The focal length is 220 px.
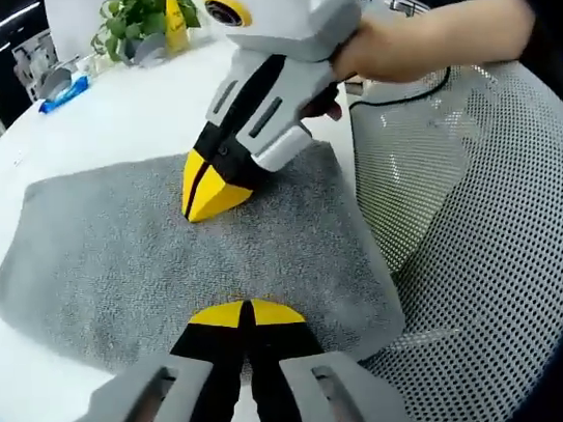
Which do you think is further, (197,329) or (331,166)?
(331,166)

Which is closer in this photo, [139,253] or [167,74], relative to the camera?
[139,253]

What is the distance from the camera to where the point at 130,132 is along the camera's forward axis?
22.0 cm

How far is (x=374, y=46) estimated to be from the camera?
0.08 m

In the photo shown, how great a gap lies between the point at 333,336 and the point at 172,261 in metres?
0.11

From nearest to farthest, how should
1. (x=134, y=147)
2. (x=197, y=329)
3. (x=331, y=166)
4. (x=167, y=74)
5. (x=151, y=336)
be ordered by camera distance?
(x=197, y=329) < (x=151, y=336) < (x=331, y=166) < (x=134, y=147) < (x=167, y=74)

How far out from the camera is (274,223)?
0.467 feet

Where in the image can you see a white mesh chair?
(490, 240)

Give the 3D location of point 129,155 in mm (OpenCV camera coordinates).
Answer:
(-167, -61, 194)

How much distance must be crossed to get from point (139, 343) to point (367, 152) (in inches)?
10.51

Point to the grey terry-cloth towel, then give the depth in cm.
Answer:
(190, 250), 13.2 cm

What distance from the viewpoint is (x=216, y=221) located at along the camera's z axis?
0.473 ft

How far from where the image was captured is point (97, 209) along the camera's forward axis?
136 millimetres

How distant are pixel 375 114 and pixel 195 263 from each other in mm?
269

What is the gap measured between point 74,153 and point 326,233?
0.33 m

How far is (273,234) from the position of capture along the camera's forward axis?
5.43 inches

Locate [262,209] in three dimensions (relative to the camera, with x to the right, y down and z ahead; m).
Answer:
(-0.013, -0.001, 0.148)

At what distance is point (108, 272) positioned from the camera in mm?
110

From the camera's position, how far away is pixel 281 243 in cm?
13.5
